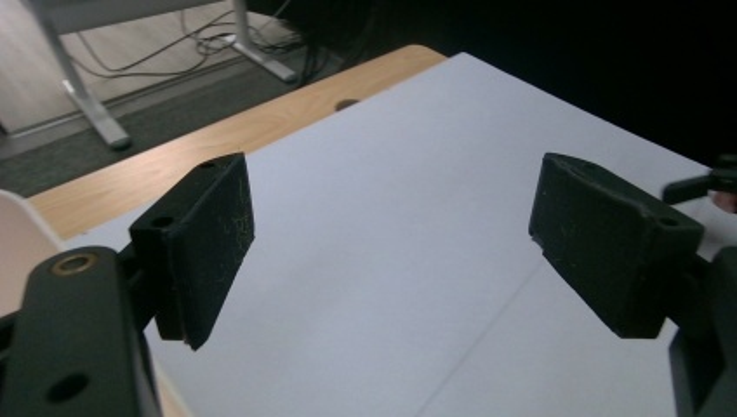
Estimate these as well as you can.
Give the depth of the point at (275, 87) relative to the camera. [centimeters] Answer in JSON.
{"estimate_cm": 180.6}
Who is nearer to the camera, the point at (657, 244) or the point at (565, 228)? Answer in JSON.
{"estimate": "point at (657, 244)"}
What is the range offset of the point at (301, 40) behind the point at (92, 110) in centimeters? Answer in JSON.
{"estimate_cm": 65.5}
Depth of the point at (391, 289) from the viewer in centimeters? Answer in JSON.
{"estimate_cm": 32.1}
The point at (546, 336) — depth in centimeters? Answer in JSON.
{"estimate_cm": 30.6}
